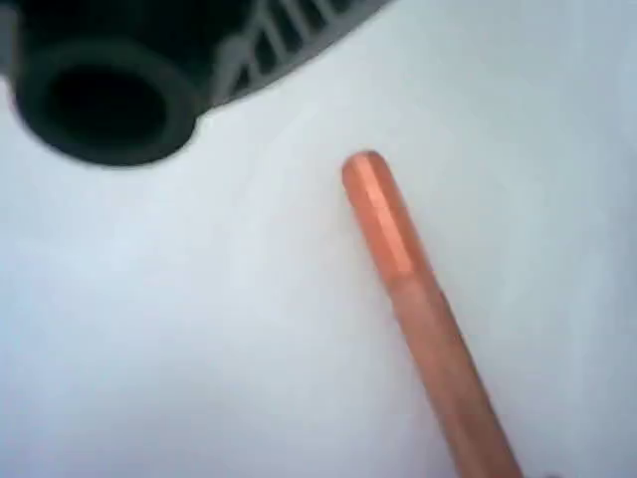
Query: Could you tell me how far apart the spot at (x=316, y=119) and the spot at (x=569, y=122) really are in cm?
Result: Approx. 10.4 centimeters.
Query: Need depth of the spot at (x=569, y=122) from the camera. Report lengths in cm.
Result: Approx. 18.5 centimeters.
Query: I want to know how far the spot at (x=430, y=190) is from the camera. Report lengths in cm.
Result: Approx. 19.6 centimeters.
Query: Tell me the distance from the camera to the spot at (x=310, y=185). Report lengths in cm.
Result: Approx. 19.5 centimeters.
